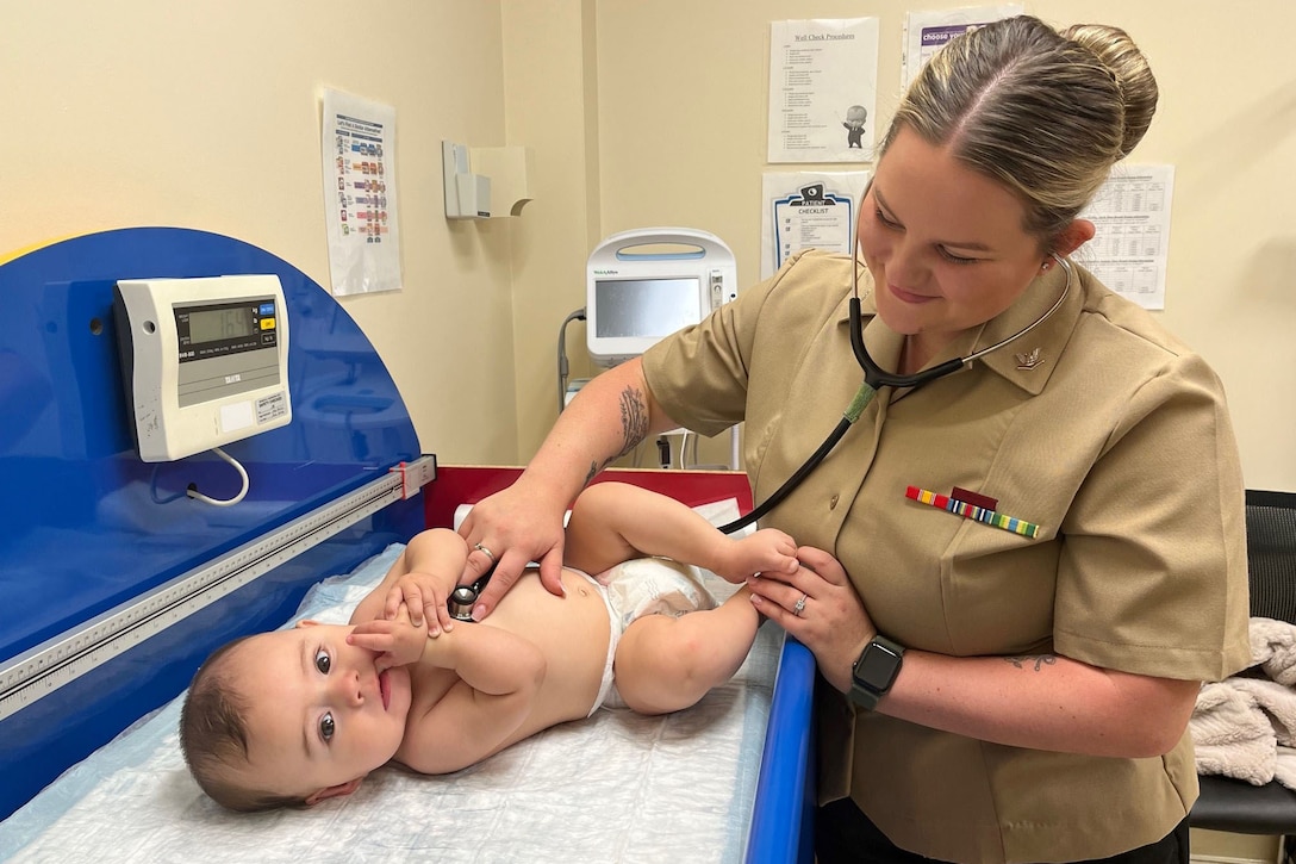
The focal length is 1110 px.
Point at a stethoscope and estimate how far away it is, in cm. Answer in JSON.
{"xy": [882, 379], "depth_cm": 93.7}
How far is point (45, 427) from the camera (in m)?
0.965
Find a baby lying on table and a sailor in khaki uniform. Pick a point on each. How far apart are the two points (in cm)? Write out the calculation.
Baby lying on table: pixel (486, 664), depth ~ 96.6 cm
Sailor in khaki uniform: pixel (985, 584), depth ~ 88.9 cm
Offset in the image plane ~ 41.9 cm
Depth offset = 96.6 - 88.9 = 7.7 cm
Distance = sqrt(offset in the image plane**2 + depth offset**2) = sqrt(41.9**2 + 7.7**2) = 42.6 cm
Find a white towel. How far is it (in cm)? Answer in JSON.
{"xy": [1233, 734], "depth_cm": 153.4}
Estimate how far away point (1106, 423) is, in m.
0.834
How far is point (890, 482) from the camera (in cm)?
94.0
